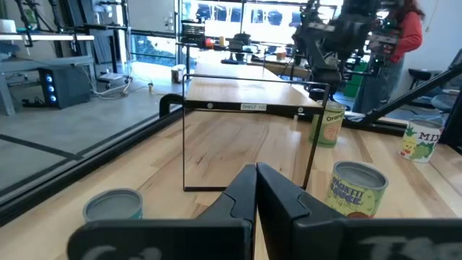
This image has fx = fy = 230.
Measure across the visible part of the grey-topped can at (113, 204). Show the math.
True size ≈ 6.5 cm
Endpoints: (84, 206), (142, 203)
Size in the image = sqrt((142 - 84)^2 + (206 - 203)^2) = 58 px
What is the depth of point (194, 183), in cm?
38.7
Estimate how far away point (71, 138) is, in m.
2.328
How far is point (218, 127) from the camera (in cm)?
61.8
